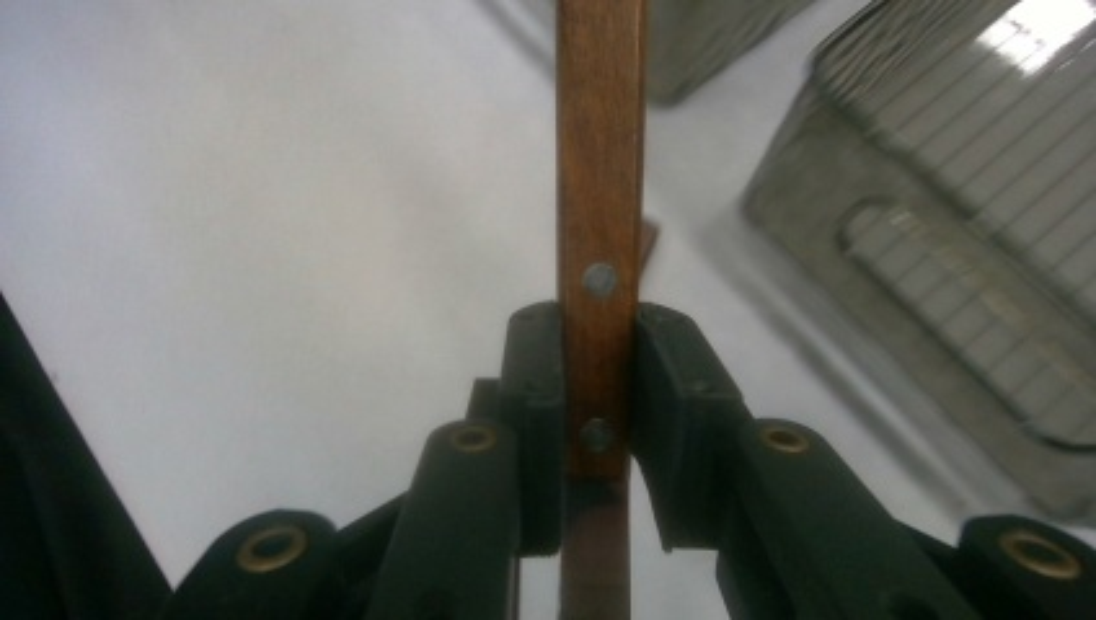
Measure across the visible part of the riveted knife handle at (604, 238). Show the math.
True size ≈ 1.2 cm
Edges: (559, 238), (639, 238)
Size in the image = 639 − 559 = 80 px
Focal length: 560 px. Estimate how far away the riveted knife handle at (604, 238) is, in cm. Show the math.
Depth = focal length × true size ÷ size in the image = 560 × 1.2 ÷ 80 = 8.4 cm
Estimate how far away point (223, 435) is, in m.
0.202
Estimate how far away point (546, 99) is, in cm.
22.6
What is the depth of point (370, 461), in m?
0.197
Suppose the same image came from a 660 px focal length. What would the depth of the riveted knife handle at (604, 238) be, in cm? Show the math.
Depth = focal length × true size ÷ size in the image = 660 × 1.2 ÷ 80 = 9.9 cm
